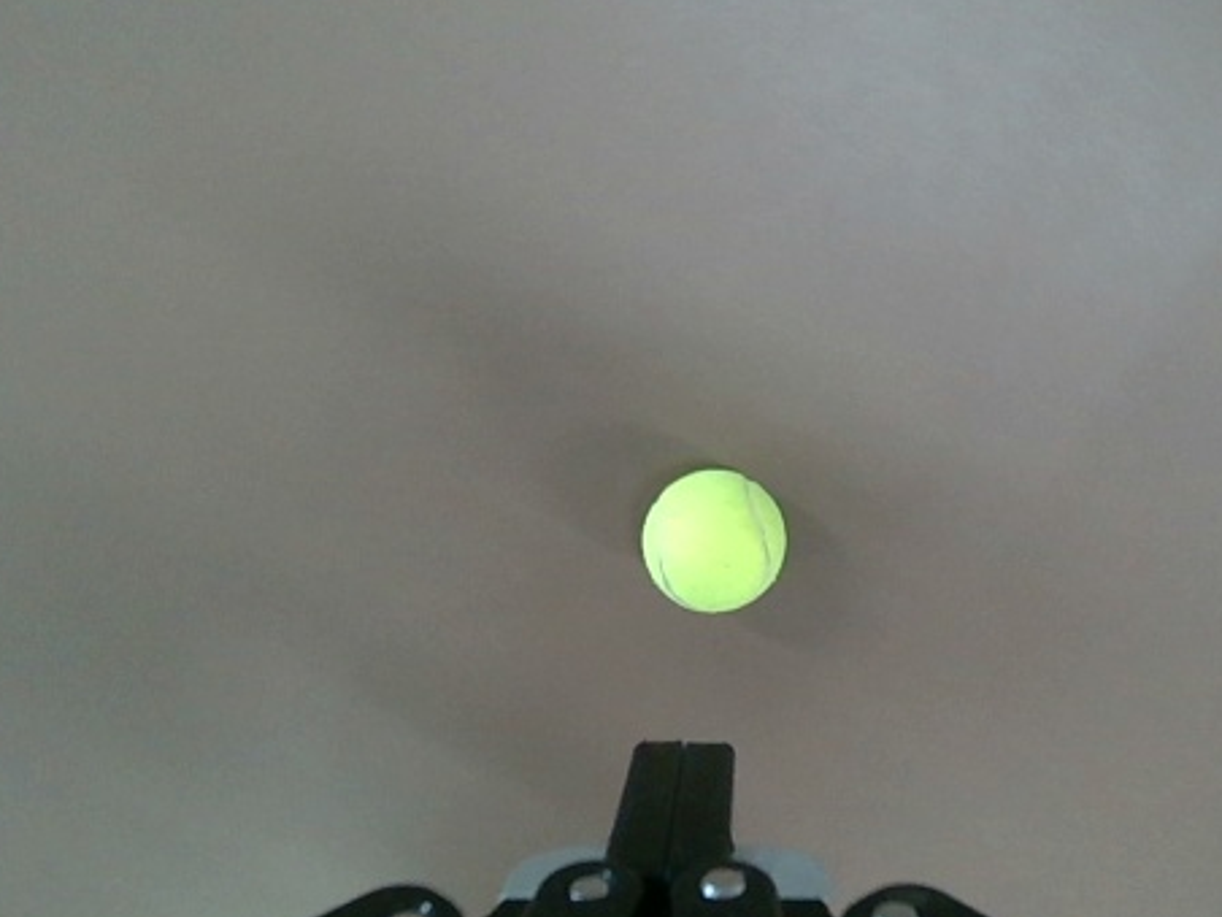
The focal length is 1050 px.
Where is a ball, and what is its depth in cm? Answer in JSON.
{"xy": [715, 539], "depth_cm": 48.5}
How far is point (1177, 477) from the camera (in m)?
0.499
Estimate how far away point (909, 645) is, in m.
0.523
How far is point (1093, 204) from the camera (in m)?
0.476
